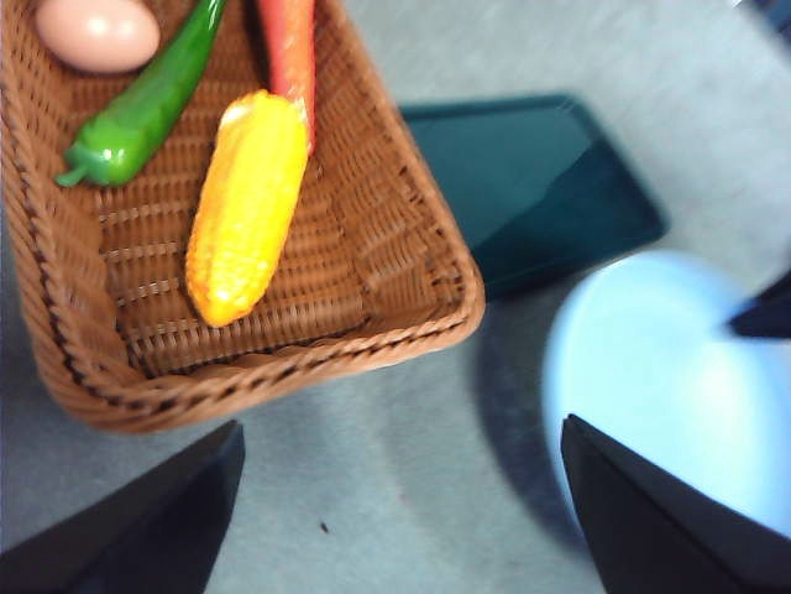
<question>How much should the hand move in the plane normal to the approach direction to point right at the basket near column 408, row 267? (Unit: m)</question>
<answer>Right: 0.001 meters, down: 0.022 meters.</answer>
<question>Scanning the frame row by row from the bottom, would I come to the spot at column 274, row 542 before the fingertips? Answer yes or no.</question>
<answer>Yes.</answer>
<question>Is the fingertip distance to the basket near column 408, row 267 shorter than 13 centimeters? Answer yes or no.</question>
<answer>No.</answer>
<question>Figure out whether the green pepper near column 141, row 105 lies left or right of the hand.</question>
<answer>Left.</answer>
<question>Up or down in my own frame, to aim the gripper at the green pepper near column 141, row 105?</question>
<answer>Up.</answer>
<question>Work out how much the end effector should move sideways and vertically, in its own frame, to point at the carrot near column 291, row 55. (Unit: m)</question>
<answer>Left: 0.069 meters, up: 0.089 meters.</answer>
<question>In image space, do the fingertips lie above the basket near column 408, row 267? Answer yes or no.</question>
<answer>No.</answer>
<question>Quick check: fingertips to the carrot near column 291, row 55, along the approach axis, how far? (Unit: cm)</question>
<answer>Roughly 26.3 centimeters.</answer>
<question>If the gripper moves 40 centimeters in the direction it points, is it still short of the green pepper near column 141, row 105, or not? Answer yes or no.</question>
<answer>No.</answer>
